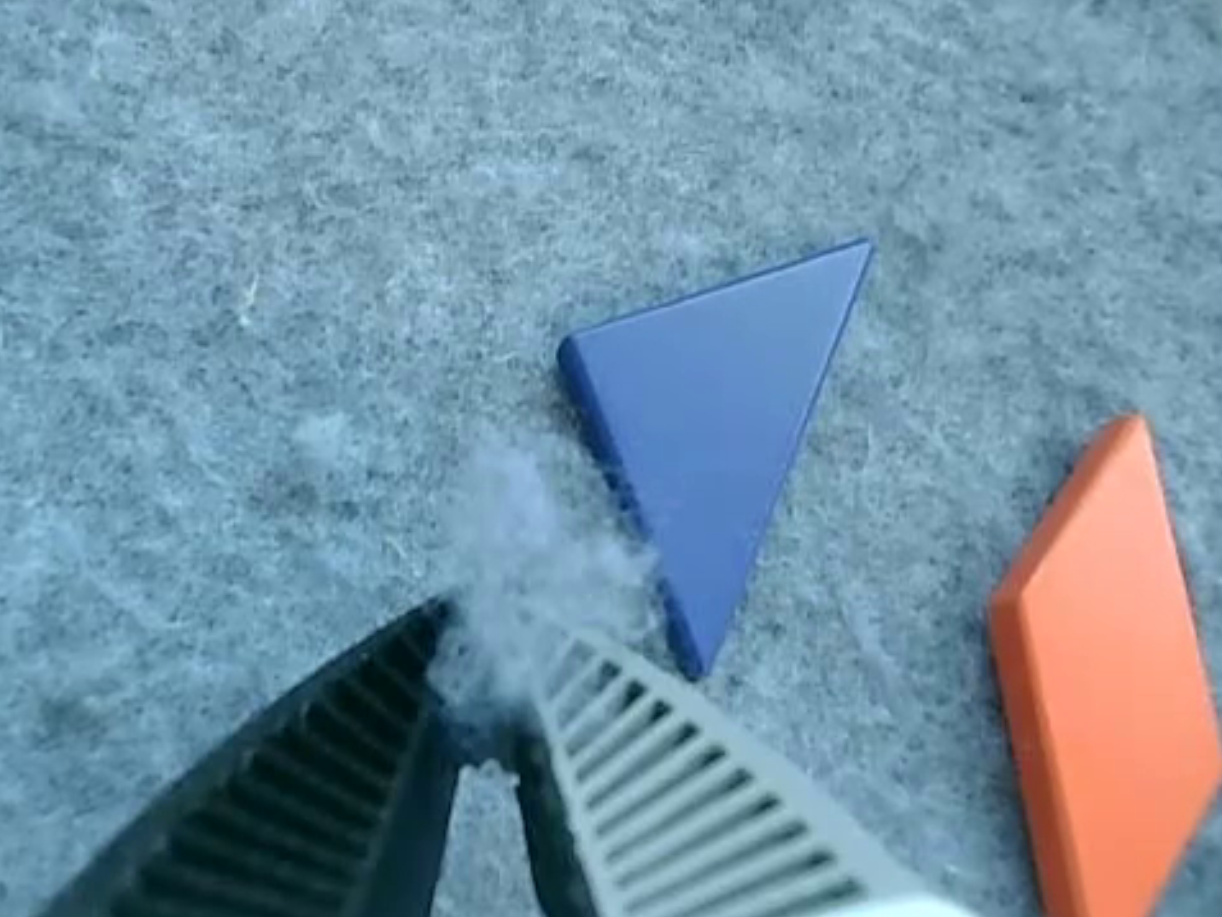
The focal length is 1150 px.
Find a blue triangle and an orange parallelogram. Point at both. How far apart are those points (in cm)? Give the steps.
Blue triangle: at (695, 390), depth ≈ 14.6 cm
Orange parallelogram: at (1110, 710), depth ≈ 14.4 cm
Gap in the image plane ≈ 6.5 cm
Depth gap = 14.6 − 14.4 = 0.2 cm
Straight-line distance = √(gap in the image plane² + depth gap²) = √(6.5² + 0.2²) = 6.5 cm
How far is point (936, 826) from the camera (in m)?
0.15
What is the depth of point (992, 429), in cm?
15.9
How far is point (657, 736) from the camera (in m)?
0.10
